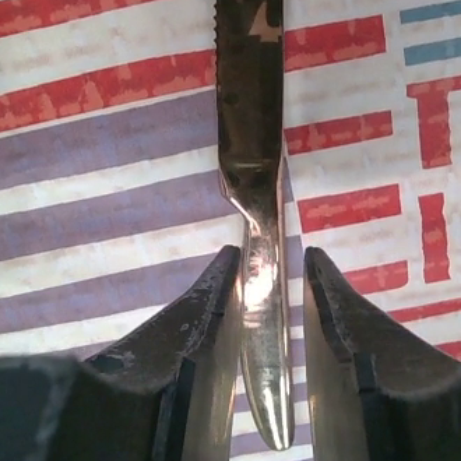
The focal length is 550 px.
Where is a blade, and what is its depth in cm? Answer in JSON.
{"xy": [253, 69], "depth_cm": 15.1}
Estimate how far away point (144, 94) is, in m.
0.158
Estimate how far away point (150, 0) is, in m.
0.149
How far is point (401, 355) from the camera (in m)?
0.077
